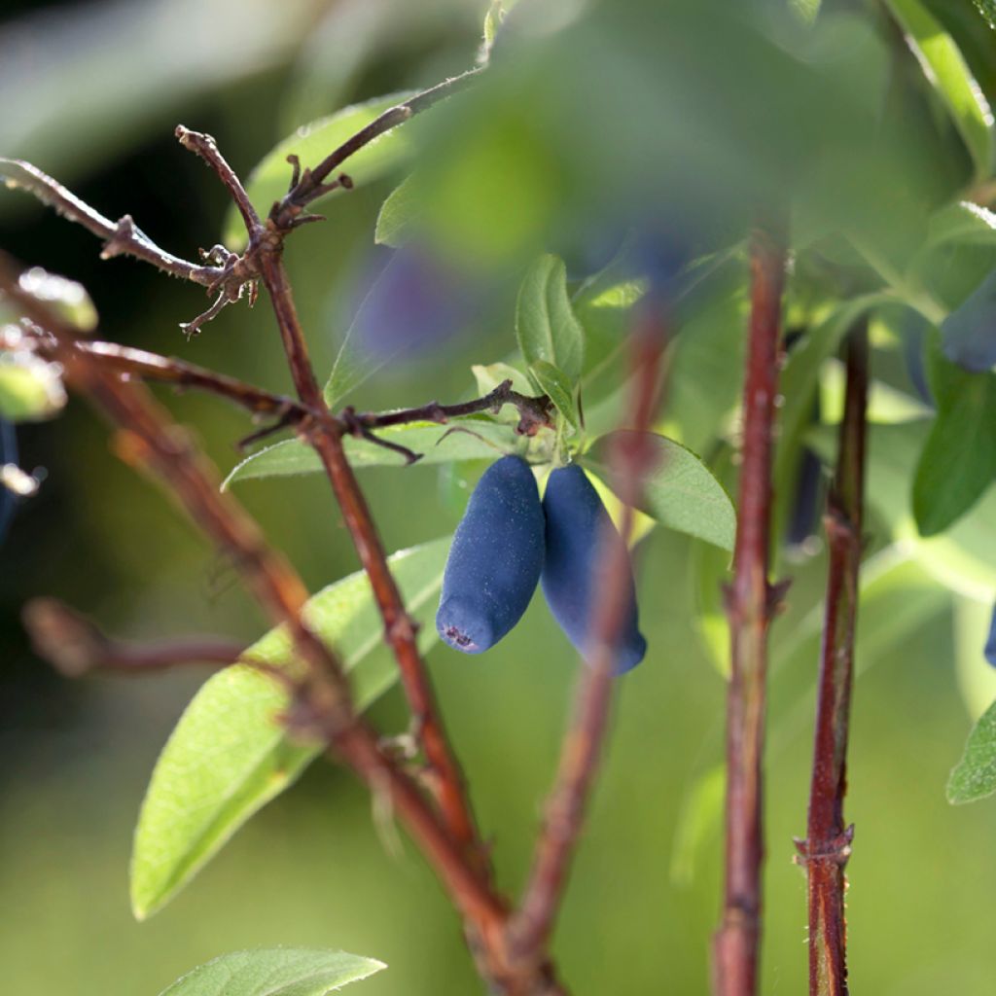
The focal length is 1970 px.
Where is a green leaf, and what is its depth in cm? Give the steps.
Pixel: (251, 733)
Edge pixels: (131, 907), (443, 539)
Apparent size = sqrt((443 - 131)^2 + (907 - 539)^2) = 482 px
Real size ≈ 5.7 cm
Distance from the camera = focal length * real size / apparent size = 1970 * 5.7 / 482 = 23.3 cm
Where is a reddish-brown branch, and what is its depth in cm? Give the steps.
Pixel: (593, 674)
Edge pixels: (529, 963), (658, 316)
Apparent size = sqrt((658 - 529)^2 + (963 - 316)^2) = 660 px
Real size ≈ 5.2 cm
Distance from the camera = focal length * real size / apparent size = 1970 * 5.2 / 660 = 15.5 cm
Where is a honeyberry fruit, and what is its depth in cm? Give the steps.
Pixel: (583, 564)
Edge pixels: (558, 468), (617, 673)
Apparent size = sqrt((617 - 558)^2 + (673 - 468)^2) = 213 px
Real size ≈ 2.1 cm
Distance from the camera = focal length * real size / apparent size = 1970 * 2.1 / 213 = 19.4 cm
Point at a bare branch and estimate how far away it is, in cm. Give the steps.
Pixel: (110, 653)
Edge pixels: (28, 632), (285, 672)
Apparent size = sqrt((285 - 28)^2 + (672 - 632)^2) = 260 px
Real size ≈ 2.1 cm
Distance from the camera = focal length * real size / apparent size = 1970 * 2.1 / 260 = 15.9 cm
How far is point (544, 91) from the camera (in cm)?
13.2
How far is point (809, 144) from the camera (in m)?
0.136
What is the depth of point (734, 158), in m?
0.134
